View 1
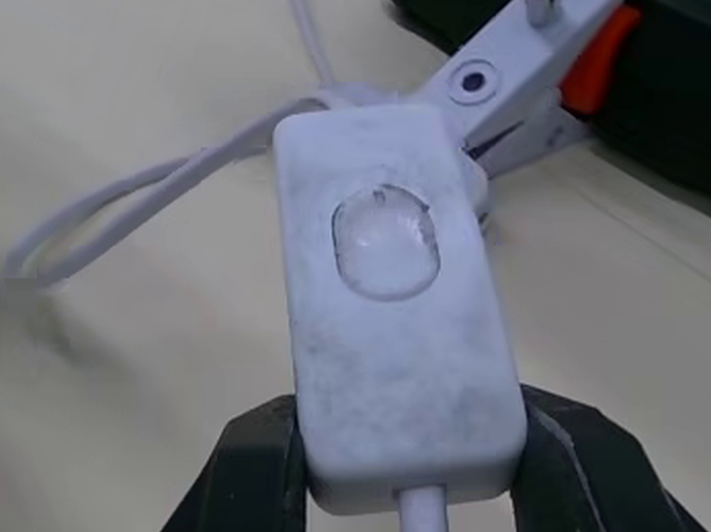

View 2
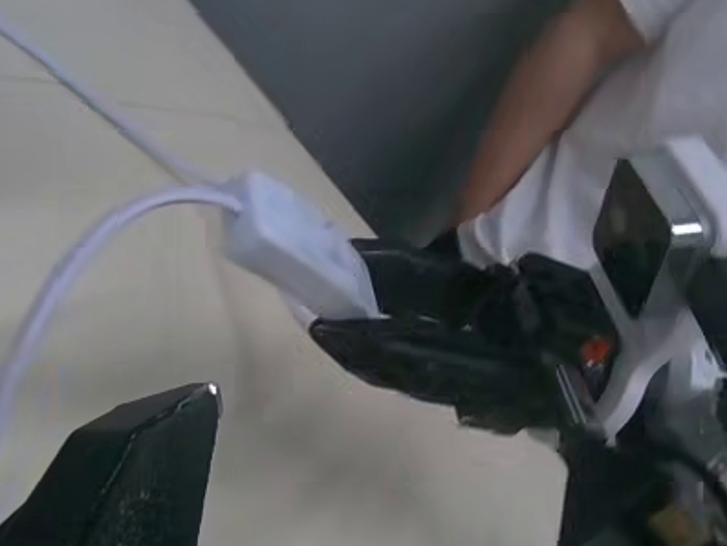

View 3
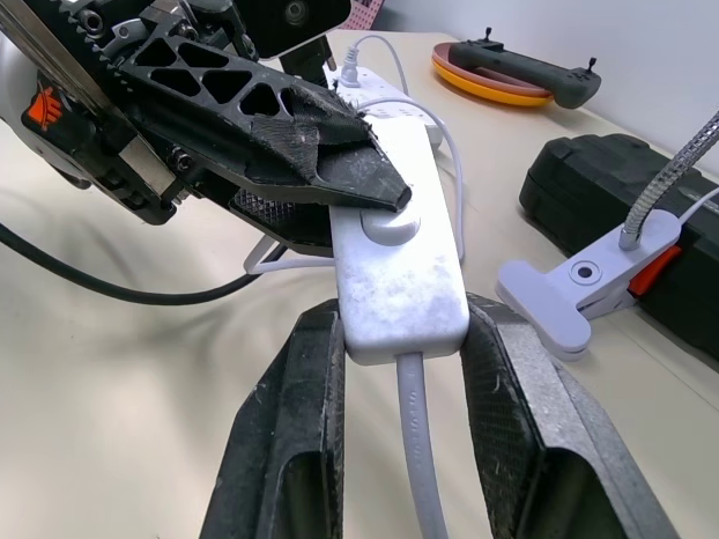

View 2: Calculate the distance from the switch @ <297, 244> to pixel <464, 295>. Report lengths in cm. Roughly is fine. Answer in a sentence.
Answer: The distance separating the switch @ <297, 244> and pixel <464, 295> is roughly 9 cm.
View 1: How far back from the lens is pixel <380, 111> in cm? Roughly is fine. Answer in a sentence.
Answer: Pixel <380, 111> has a depth from the camera of 11 cm.
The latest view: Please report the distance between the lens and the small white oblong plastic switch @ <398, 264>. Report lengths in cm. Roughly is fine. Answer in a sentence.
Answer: The small white oblong plastic switch @ <398, 264> has a depth from the camera of 9 cm.
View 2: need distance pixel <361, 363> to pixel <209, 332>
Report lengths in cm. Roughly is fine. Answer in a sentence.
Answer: The distance of pixel <361, 363> from pixel <209, 332> is about 15 cm.
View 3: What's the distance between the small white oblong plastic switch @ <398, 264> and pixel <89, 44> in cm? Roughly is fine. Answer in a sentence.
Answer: The straight-line distance between the small white oblong plastic switch @ <398, 264> and pixel <89, 44> is 9 cm.
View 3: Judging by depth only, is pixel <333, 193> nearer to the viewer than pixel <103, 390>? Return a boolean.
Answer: True
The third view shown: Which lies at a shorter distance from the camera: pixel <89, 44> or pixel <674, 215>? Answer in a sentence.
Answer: Looking at pixel <89, 44> and pixel <674, 215>, what sits nearer the lens is pixel <89, 44>.
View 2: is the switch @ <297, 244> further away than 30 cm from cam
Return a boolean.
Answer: False
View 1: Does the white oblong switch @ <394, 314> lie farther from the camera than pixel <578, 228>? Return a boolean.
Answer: False
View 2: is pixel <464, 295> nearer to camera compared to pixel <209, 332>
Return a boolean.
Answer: True
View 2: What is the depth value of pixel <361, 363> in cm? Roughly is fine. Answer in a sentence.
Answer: The photo places pixel <361, 363> at a depth of 21 cm.
